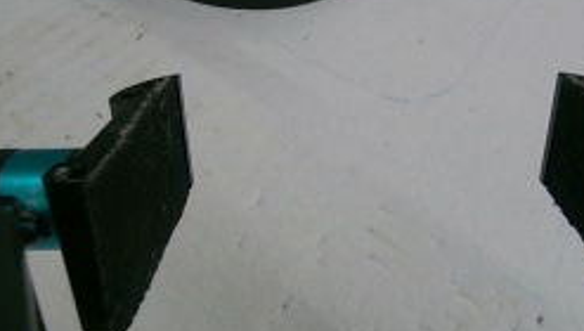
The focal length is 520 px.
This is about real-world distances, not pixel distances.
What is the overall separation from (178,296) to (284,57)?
125mm

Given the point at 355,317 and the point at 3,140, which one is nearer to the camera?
the point at 355,317

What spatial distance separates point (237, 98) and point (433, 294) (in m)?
0.116

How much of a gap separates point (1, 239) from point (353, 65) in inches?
7.90

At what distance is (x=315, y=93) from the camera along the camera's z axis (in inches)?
9.19

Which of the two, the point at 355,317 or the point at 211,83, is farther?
the point at 211,83

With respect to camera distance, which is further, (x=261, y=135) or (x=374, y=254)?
(x=261, y=135)

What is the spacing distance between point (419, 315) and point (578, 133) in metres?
0.091

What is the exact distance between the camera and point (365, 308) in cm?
17.2

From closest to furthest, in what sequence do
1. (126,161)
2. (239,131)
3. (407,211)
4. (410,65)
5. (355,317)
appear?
(126,161)
(355,317)
(407,211)
(239,131)
(410,65)

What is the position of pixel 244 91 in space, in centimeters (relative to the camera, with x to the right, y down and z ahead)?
(-2.1, -3.4, 23.2)

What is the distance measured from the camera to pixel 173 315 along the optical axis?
0.168m

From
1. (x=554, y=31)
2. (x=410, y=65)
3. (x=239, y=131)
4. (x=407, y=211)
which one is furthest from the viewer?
(x=554, y=31)

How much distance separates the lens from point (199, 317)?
168 millimetres

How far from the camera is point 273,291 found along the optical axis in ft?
0.574

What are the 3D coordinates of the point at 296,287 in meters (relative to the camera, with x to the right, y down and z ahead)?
(0.002, 0.041, 0.176)

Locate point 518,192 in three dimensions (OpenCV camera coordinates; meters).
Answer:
(0.093, 0.011, 0.205)

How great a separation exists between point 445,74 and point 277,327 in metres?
0.148

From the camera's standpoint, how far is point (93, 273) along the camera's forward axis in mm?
78

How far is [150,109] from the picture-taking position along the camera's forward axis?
0.319 feet

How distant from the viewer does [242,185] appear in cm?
20.0

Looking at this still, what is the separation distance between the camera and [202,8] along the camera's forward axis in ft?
0.876

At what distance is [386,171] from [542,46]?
13.0cm
